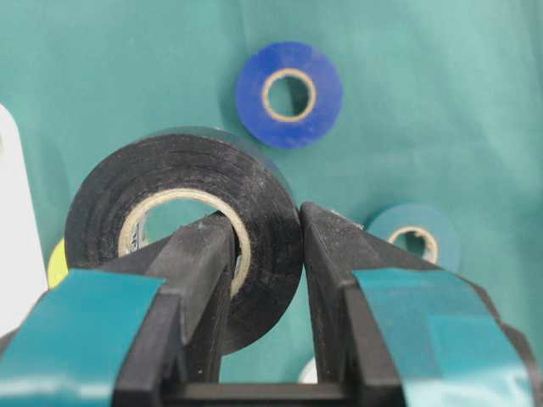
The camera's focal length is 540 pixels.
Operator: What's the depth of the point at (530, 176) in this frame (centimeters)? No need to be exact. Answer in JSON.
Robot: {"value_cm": 41}
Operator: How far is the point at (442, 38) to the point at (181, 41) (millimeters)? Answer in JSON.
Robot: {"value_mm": 194}
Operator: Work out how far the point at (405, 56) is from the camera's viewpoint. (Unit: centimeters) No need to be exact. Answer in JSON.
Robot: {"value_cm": 40}
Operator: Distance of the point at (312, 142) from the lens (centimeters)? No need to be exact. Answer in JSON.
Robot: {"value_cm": 39}
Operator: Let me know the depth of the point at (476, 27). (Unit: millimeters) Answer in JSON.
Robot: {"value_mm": 401}
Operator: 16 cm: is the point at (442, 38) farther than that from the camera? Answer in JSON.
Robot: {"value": true}
